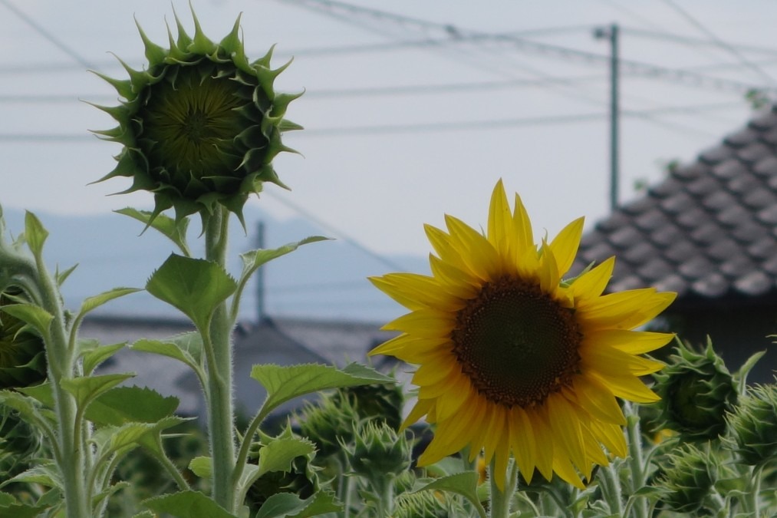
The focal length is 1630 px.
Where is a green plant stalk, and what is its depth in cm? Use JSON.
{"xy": [222, 375], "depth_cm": 104.4}
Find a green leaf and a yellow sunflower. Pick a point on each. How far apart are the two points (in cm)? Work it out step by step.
Green leaf: pixel (116, 404), depth ≈ 111.4 cm
Yellow sunflower: pixel (521, 346), depth ≈ 122.4 cm
Difference across the image ≈ 28.7 cm
Depth difference = 122.4 - 111.4 = 11.0 cm
Total distance = √(difference across the image² + depth difference²) = √(28.7² + 11.0²) = 30.7 cm
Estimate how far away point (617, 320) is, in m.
1.195
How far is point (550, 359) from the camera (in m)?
1.227
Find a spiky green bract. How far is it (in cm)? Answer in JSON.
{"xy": [199, 123], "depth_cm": 103.9}
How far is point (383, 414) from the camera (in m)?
1.542
